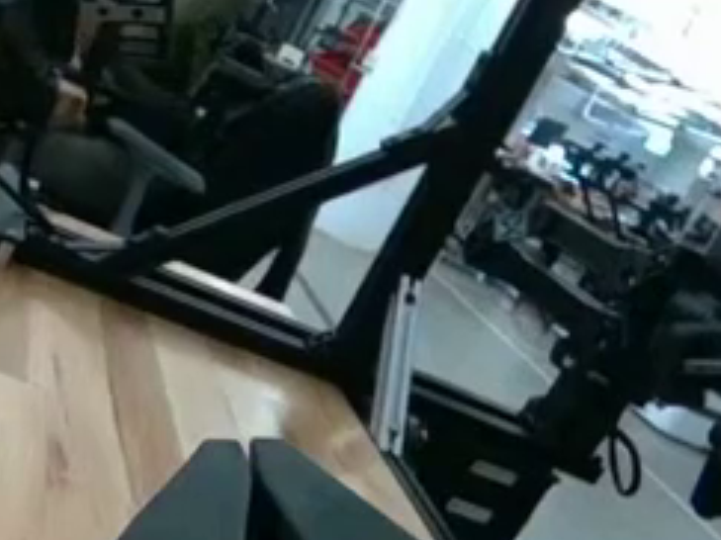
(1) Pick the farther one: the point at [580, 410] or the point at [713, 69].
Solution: the point at [713, 69]
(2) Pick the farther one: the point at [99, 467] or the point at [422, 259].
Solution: the point at [422, 259]
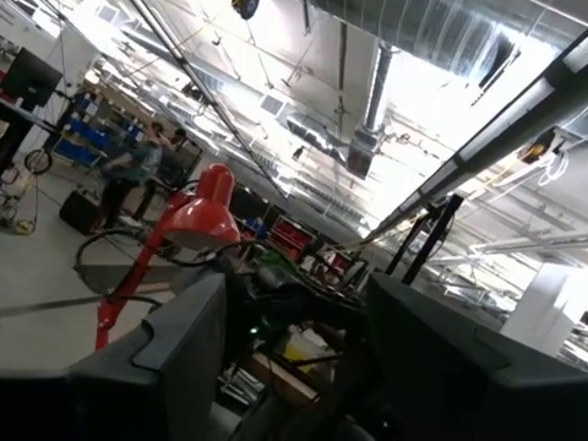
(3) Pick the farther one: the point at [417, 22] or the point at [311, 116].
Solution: the point at [311, 116]
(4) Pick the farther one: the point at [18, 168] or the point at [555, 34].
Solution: the point at [18, 168]
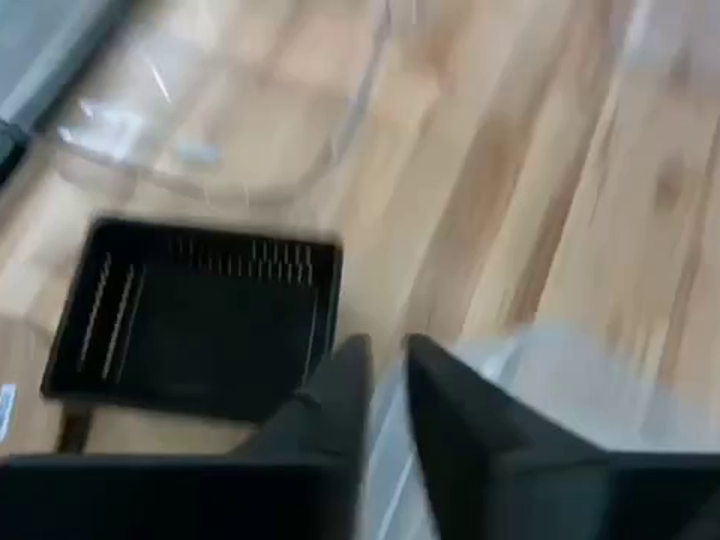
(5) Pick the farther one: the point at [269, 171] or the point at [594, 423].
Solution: the point at [269, 171]
